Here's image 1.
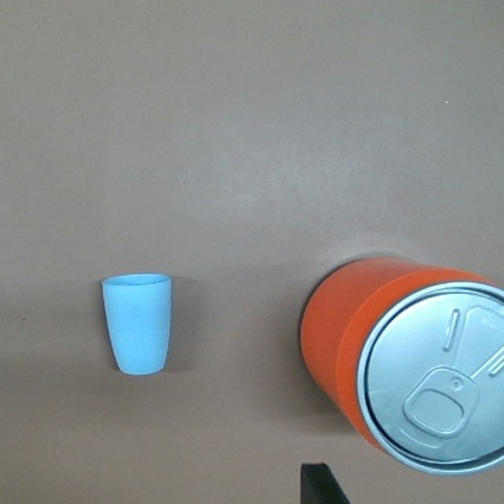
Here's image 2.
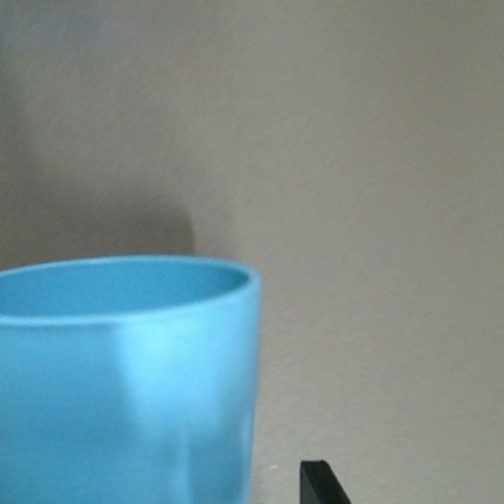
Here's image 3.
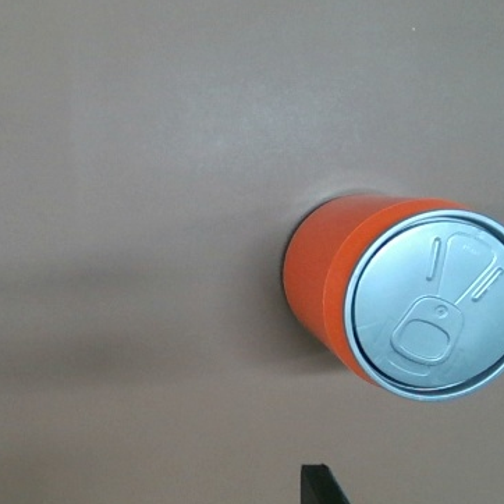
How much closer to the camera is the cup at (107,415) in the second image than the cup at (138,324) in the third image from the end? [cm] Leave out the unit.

48.9

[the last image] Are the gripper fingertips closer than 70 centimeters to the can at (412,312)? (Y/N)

Y

